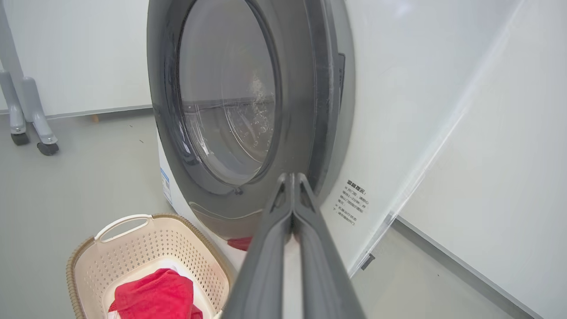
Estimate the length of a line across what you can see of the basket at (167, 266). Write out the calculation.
Physical size: about 27.3 cm
Endpoints: (67, 266), (227, 266)
Size in the image = 227 - 67 = 160 px
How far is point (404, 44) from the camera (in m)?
0.158
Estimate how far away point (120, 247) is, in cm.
43.1
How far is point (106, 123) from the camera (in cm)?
105.7
